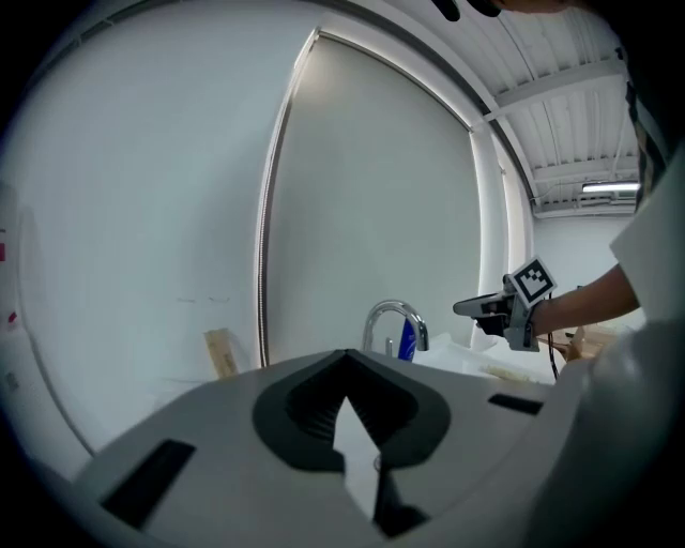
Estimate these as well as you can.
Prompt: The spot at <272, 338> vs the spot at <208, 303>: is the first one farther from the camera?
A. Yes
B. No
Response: A.

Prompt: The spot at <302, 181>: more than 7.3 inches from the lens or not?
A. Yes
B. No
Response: A.

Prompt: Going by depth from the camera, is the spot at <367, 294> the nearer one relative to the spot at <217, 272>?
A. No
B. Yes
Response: A.

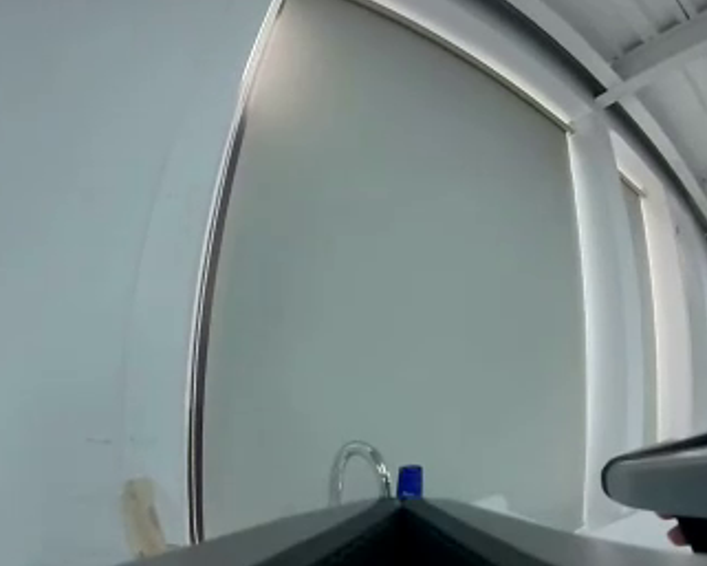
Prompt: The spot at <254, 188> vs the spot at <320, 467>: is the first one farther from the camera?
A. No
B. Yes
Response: B.

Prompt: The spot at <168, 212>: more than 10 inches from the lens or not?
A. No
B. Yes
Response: B.

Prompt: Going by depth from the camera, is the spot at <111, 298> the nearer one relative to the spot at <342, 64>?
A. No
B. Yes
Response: B.

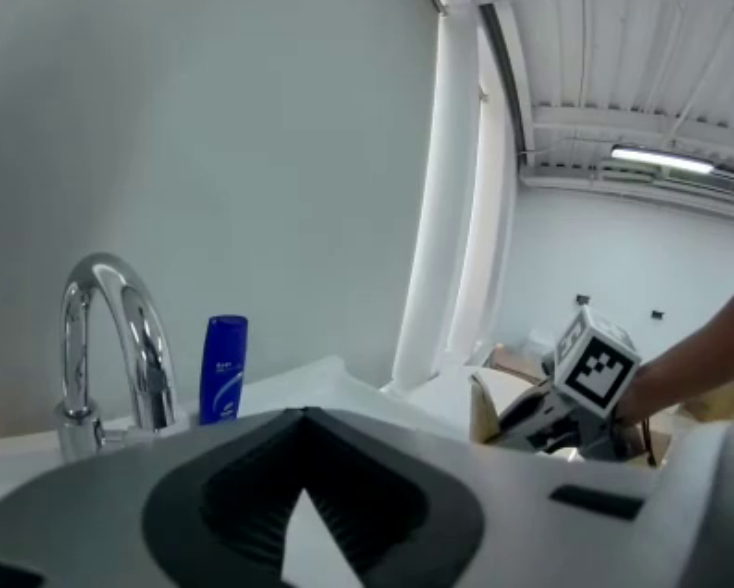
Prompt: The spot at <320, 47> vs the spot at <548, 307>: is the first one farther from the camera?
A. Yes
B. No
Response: B.

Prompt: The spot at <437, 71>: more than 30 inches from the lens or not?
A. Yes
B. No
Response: A.

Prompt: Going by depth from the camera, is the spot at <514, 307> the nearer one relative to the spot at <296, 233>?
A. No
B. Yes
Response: A.

